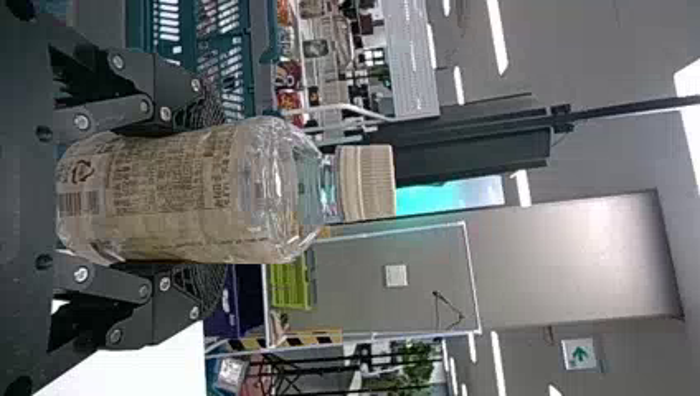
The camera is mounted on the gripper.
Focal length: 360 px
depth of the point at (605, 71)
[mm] 2456 millimetres
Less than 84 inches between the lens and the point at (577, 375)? no
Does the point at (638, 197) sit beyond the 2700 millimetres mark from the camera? no
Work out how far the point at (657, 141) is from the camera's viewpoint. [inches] 80.0 inches
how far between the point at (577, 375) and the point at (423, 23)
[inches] 112.5 inches
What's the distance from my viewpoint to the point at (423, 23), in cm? 159.0 centimetres
